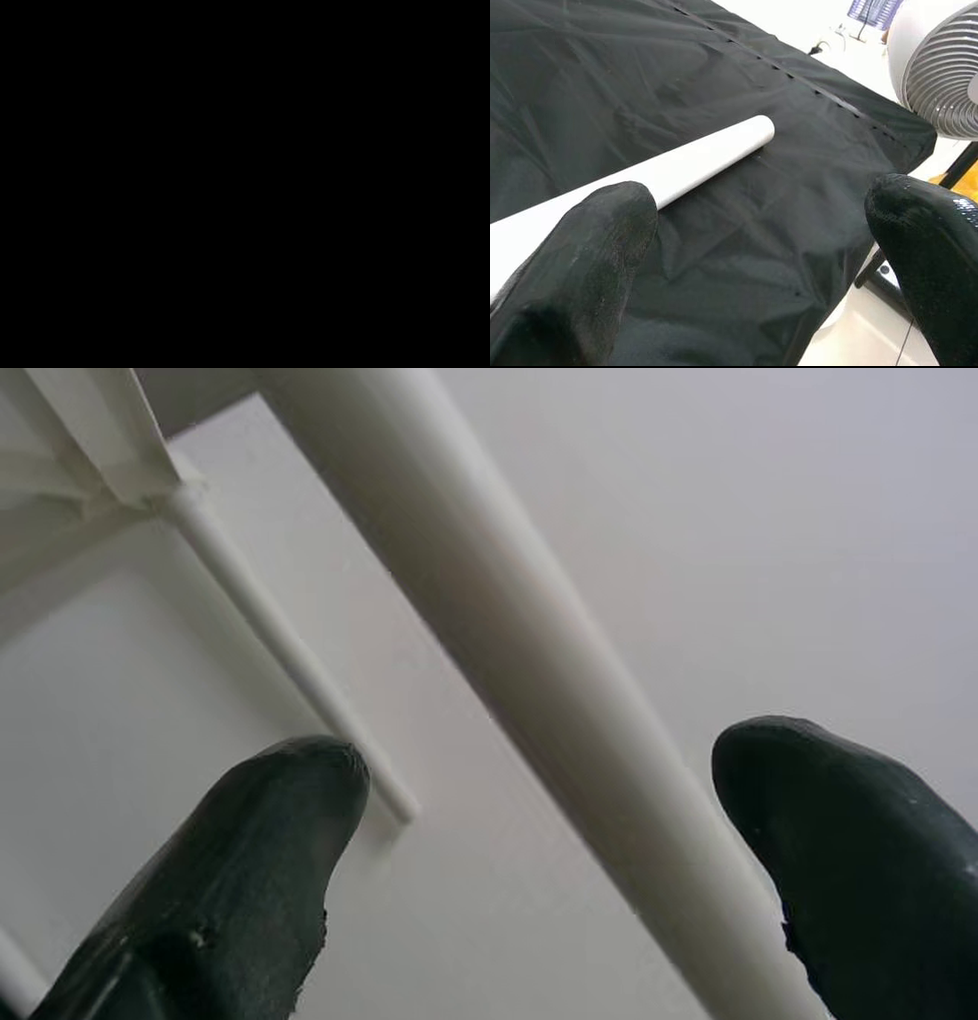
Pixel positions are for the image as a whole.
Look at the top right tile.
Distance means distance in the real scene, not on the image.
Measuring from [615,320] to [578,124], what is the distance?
212 millimetres

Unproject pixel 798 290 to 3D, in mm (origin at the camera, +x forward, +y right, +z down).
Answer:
(213, 37, 63)

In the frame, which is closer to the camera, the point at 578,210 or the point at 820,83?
the point at 578,210

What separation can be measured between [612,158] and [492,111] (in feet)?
0.287

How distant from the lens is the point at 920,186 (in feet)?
0.276

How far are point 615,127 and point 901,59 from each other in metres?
0.365

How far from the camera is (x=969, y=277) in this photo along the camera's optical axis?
0.211ft

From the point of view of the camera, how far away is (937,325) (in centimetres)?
7.3

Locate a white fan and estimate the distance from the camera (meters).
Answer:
(956,59), 0.430 meters

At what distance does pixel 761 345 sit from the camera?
182mm

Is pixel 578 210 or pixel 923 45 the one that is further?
pixel 923 45

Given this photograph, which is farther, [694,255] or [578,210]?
[694,255]

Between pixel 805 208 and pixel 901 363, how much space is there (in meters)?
0.938

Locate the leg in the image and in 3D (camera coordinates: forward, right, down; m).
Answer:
[700, 161], at (0.236, -0.022, -0.015)

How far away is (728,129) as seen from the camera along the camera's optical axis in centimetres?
27.5

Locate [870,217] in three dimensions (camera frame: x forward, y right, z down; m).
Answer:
(0.099, 0.037, 0.009)

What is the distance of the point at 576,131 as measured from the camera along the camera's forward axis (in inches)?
9.85

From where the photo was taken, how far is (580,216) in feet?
0.238

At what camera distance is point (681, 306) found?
18.2cm
